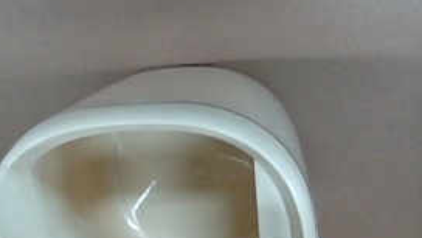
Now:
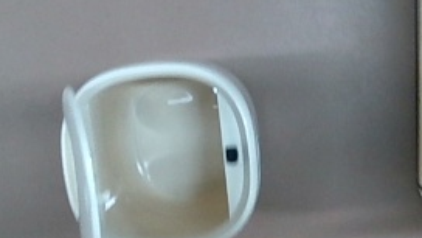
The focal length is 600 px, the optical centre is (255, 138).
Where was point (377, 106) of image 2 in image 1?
out of view
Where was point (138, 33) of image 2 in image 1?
[126, 17]
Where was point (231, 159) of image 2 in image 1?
out of view
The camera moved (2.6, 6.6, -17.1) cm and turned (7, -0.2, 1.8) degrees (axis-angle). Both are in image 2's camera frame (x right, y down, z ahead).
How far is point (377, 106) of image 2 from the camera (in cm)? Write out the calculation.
Match in image 1: out of view, so can't triangulate
Estimated depth ~ 51.9 cm
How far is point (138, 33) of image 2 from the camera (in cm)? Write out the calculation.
Match in image 1: (126, 17)
Lens distortion: small
Corrected for the turn = (126, 17) rotated by (-7, 0.2, -1.8) degrees = (128, 96)
Disparity in y = 96 - 33 = 63 px
Pixels from centre = 96 - 138 = -42 px
Depth = (focal length * move down - pixels from centre * move ahead) / disparity = (600 * 6.6 - (-42) * (-17.1)) / 63 = (3960 - 718.2) / 63 = 3241.8 / 63 = 51.5 cm
